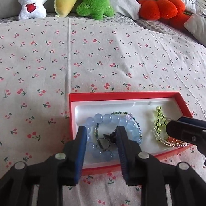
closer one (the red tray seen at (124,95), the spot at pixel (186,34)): the red tray seen at (124,95)
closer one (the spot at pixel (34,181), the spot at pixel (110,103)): the spot at pixel (34,181)
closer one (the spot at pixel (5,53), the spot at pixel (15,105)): the spot at pixel (15,105)
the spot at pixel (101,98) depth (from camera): 17.8 cm
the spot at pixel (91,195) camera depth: 13.9 cm
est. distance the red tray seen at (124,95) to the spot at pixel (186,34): 76.0 cm
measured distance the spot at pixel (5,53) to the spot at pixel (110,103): 27.2 cm
